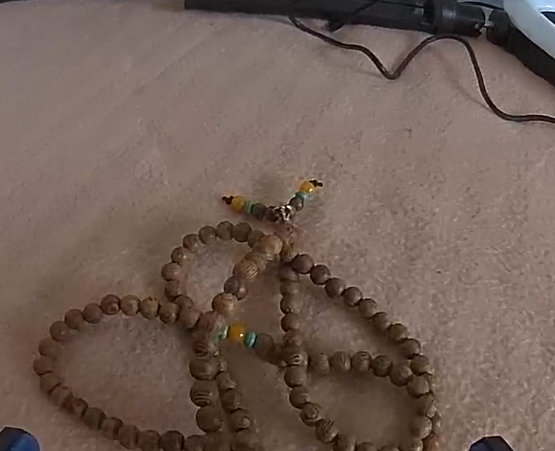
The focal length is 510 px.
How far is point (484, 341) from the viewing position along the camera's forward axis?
16.3cm

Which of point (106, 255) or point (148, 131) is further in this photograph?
point (148, 131)

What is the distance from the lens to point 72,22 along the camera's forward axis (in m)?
0.325

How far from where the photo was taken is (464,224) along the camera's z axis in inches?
8.02

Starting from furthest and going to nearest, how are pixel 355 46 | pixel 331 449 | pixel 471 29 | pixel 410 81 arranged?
1. pixel 471 29
2. pixel 355 46
3. pixel 410 81
4. pixel 331 449

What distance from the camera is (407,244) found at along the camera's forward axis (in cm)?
19.2

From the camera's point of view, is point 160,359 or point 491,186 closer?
point 160,359

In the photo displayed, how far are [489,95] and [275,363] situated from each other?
0.721 ft

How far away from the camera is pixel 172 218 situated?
194 millimetres

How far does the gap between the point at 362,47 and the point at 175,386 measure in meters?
0.229

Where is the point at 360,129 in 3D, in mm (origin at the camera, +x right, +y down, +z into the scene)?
(40, -47, 244)

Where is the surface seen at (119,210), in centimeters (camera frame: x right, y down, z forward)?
(-6.3, -0.7, 19.6)

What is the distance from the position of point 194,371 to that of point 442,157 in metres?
0.156

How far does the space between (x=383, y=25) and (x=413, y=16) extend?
0.073ft

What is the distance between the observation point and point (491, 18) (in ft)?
1.112

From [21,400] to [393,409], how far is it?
115 mm

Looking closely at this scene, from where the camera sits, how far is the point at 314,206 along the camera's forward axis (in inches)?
8.02

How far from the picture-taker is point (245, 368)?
0.151 metres

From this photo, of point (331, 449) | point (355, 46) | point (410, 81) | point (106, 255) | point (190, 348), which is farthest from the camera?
point (355, 46)

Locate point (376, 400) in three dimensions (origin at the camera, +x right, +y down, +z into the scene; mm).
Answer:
(30, 52, 145)

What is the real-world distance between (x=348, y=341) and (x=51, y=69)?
0.776 ft

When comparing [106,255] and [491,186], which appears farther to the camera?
[491,186]

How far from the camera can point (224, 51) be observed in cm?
29.3
